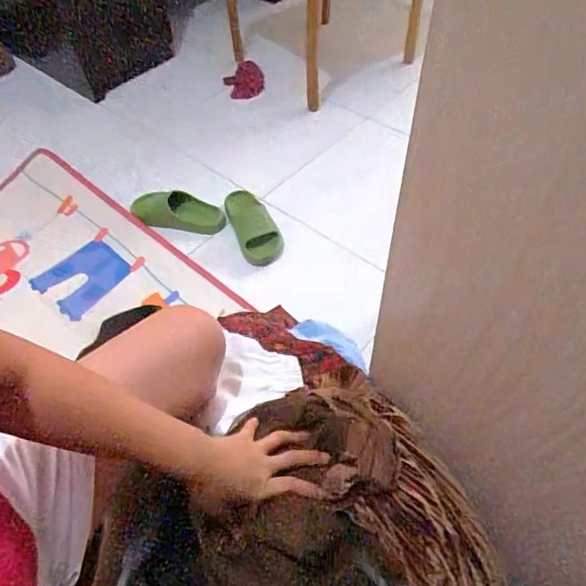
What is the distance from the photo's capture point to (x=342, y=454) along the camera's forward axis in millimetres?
577

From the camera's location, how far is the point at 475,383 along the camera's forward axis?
0.584 m

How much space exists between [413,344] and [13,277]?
0.972 meters

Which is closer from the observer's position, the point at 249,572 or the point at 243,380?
the point at 249,572

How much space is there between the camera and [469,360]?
571mm

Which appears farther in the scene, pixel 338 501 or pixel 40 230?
pixel 40 230

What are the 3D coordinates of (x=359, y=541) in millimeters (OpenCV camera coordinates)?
(74, 280, 561)

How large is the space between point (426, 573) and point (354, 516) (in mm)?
99

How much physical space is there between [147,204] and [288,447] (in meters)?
0.849

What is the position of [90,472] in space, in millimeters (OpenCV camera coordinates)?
(-219, 194, 522)

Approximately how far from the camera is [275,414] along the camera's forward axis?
61.7 centimetres

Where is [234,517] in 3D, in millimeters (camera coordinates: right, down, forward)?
(-68, 256, 562)

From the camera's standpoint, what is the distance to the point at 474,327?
0.540 meters

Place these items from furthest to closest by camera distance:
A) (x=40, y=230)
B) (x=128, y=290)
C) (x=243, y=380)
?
(x=40, y=230) → (x=128, y=290) → (x=243, y=380)

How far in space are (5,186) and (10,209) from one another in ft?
0.275

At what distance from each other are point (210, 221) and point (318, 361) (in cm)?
58.9

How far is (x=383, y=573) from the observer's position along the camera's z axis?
561 millimetres

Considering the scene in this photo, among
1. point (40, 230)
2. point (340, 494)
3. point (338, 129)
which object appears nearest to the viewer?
point (340, 494)

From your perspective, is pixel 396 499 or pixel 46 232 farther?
pixel 46 232

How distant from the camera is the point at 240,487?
21.48 inches

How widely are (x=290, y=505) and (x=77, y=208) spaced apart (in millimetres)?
1006

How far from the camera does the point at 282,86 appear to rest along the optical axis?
59.38 inches

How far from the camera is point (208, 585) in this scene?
58.0 cm
